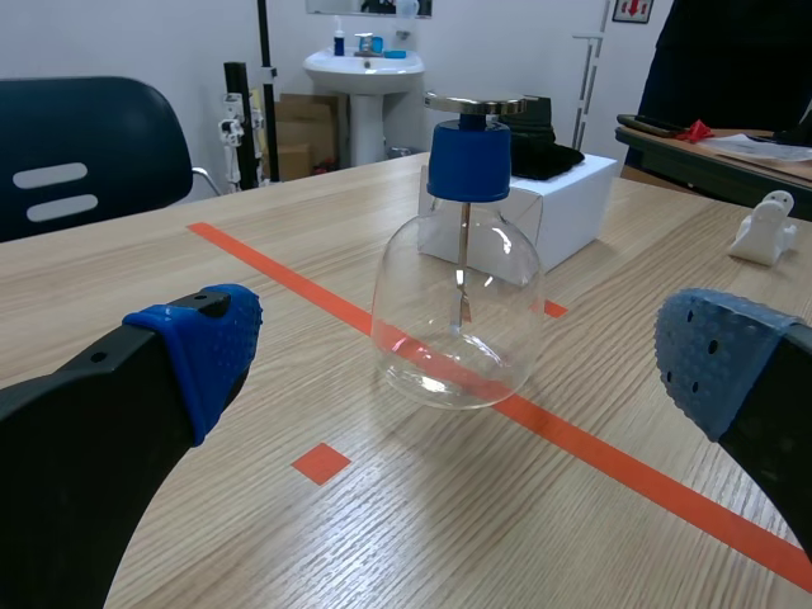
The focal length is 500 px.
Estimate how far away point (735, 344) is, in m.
0.087
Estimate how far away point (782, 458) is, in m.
0.081
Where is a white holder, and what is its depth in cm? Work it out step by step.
Pixel: (765, 235)
Endpoints: (753, 262), (786, 193)
Size in the image = √((786 − 753)² + (262 − 193)²) = 76 px
True size ≈ 6.5 cm
Depth = focal length × true size ÷ size in the image = 500 × 6.5 ÷ 76 = 42.8 cm
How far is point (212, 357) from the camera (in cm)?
9.6
